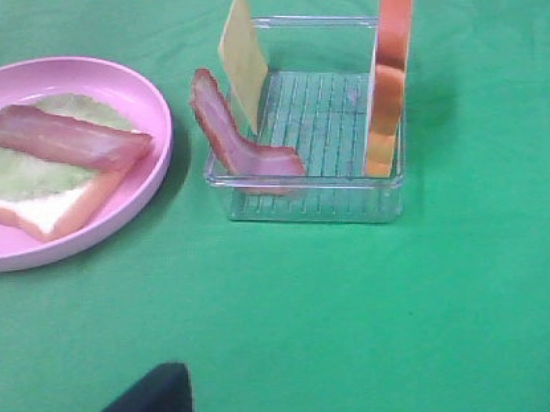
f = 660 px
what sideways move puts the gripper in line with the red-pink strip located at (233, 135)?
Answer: left 86 millimetres
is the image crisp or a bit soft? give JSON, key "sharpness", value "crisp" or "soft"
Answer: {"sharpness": "soft"}
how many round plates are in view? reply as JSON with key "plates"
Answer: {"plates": 1}
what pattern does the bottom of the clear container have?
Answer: It has a slatted pattern of parallel lines with narrow gaps.
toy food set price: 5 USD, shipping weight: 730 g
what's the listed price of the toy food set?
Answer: The toy food set is listed at 5 USD.
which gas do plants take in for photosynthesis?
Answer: carbon dioxide
